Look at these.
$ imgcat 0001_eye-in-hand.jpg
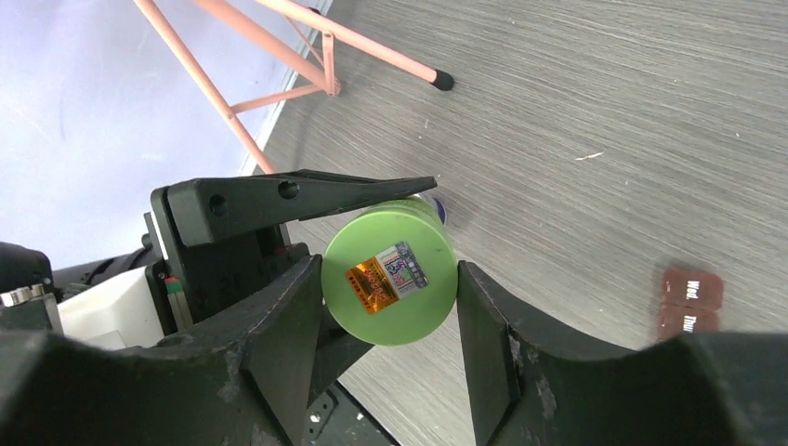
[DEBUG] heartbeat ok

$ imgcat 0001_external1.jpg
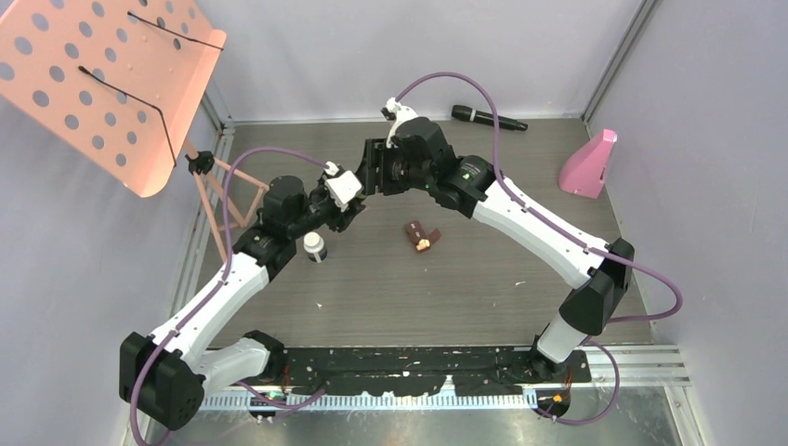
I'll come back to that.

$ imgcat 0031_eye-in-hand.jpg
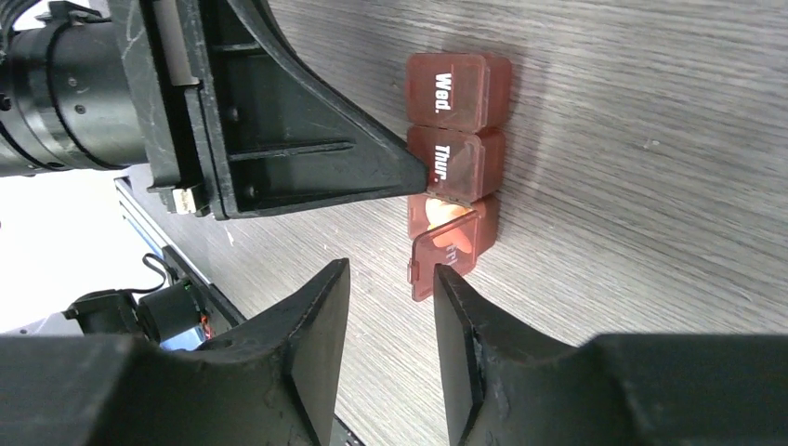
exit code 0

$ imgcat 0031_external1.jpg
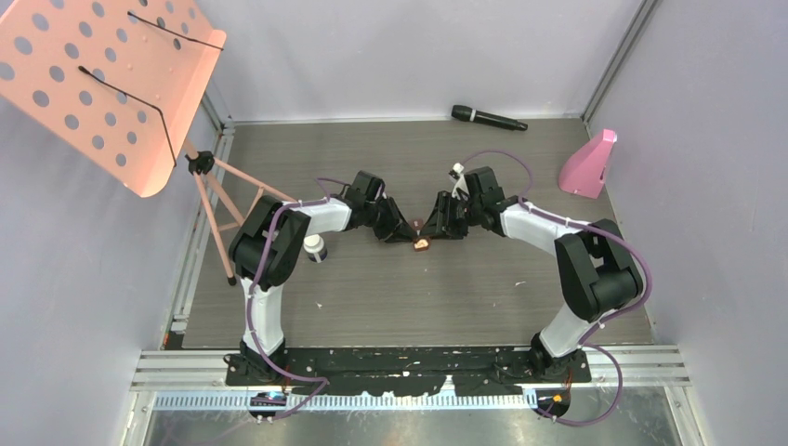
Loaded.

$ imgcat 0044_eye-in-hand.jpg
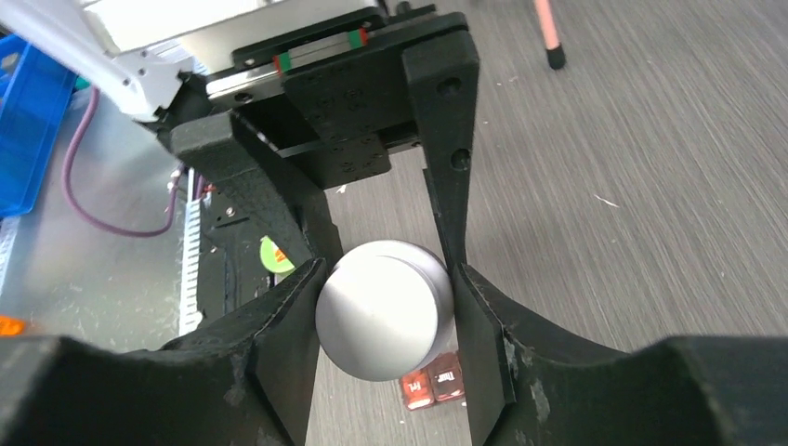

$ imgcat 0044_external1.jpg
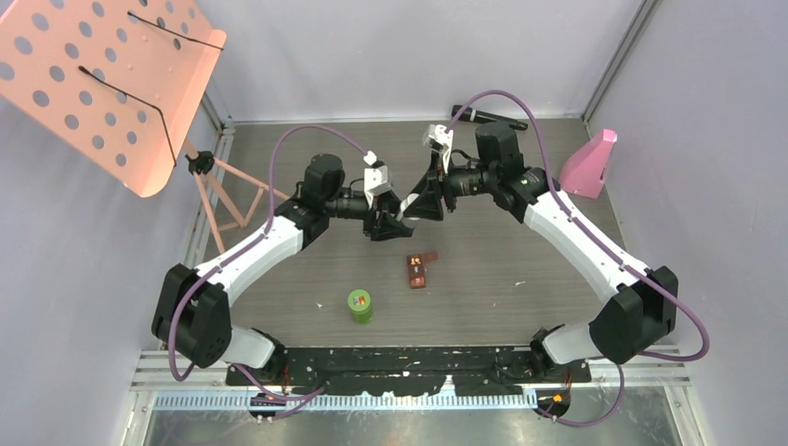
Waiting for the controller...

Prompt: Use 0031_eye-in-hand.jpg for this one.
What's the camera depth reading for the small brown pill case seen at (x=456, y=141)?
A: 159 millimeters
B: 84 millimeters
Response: A

